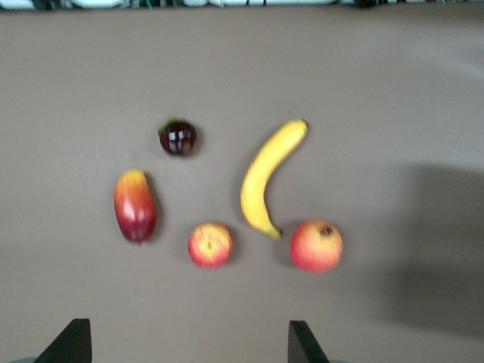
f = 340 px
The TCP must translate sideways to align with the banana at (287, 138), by 0.13 metres to the right.
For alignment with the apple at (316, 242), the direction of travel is right.
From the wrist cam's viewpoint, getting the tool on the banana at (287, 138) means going up.
